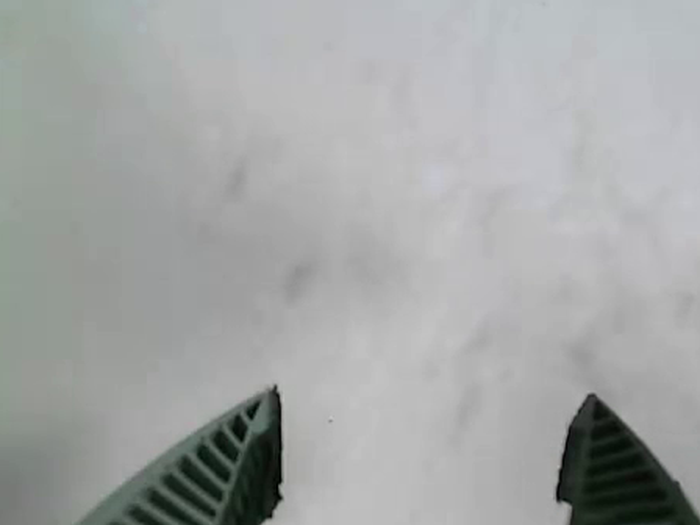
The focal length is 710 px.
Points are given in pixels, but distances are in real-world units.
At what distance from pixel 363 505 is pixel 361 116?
90 mm

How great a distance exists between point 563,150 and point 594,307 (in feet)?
0.121

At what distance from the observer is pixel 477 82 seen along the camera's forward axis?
17.0cm

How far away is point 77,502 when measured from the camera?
158mm

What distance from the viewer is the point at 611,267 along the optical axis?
0.551 feet

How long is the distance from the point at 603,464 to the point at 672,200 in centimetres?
8.6

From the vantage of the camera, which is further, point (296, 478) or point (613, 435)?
point (296, 478)

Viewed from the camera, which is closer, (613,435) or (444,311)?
(613,435)

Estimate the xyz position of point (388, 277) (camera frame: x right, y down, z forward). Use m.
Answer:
(0.009, 0.003, 0.165)

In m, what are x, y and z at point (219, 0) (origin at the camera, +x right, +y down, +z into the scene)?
(-0.031, -0.062, 0.169)

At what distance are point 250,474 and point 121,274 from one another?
2.88 inches

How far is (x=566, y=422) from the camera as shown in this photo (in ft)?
0.543

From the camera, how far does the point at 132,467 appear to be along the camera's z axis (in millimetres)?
159

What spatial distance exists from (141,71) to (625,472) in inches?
5.20

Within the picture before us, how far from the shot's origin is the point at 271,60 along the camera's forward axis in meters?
0.168

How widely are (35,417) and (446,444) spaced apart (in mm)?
94

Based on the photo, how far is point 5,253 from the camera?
16.1cm

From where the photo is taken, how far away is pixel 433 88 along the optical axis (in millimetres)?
169

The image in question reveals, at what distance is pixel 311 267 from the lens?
16.4 centimetres

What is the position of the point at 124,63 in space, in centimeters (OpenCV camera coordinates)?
(-5.3, -4.7, 16.7)

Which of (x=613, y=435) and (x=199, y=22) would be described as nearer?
(x=613, y=435)
